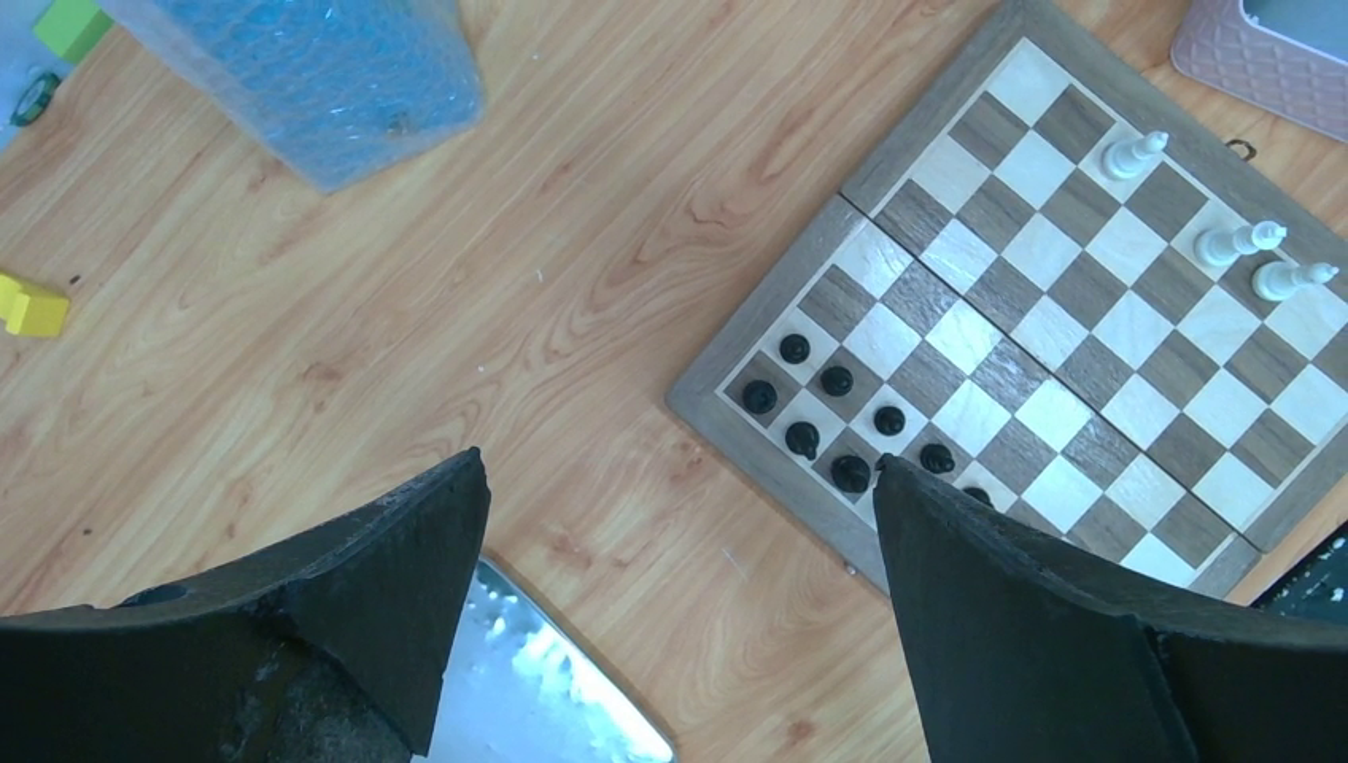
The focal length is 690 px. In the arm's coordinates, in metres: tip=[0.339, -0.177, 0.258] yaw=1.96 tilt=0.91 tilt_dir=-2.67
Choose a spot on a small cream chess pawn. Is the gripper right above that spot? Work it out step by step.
Small cream chess pawn: pixel (1126, 159)
Where the gripper would land: (723, 426)
Offset right in the image ≈ 0.198 m
Offset up in the image ≈ 0.136 m
Image right, in the arm's axes = (cos(yaw), sin(yaw)) = (cos(1.96), sin(1.96)) = (-0.379, 0.925)
Image up, in the arm's axes = (-sin(yaw), cos(yaw)) = (-0.925, -0.379)
Move = offset right × image right + offset up × image up = 0.198 × (-0.379, 0.925) + 0.136 × (-0.925, -0.379) = (-0.201, 0.132) m
Goal = tip + move = (0.339, -0.177) + (-0.201, 0.132) = (0.138, -0.045) m
Distance to move = √((-0.201)² + 0.132²) = 0.240 m
Lined up (within 0.02 m)? 0.240 ≥ 0.02, so no
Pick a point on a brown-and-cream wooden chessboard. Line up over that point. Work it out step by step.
Brown-and-cream wooden chessboard: pixel (1126, 393)
Where the gripper would land: (723, 426)
Offset right in the image ≈ 0.207 m
Offset up in the image ≈ 0.020 m
Image right, in the arm's axes = (cos(yaw), sin(yaw)) = (cos(1.96), sin(1.96)) = (-0.379, 0.925)
Image up, in the arm's axes = (-sin(yaw), cos(yaw)) = (-0.925, -0.379)
Move = offset right × image right + offset up × image up = 0.207 × (-0.379, 0.925) + 0.020 × (-0.925, -0.379) = (-0.097, 0.184) m
Goal = tip + move = (0.339, -0.177) + (-0.097, 0.184) = (0.242, 0.007) m
Distance to move = √((-0.097)² + 0.184²) = 0.208 m
Already lined up (within 0.02 m)? 0.208 ≥ 0.02, so no
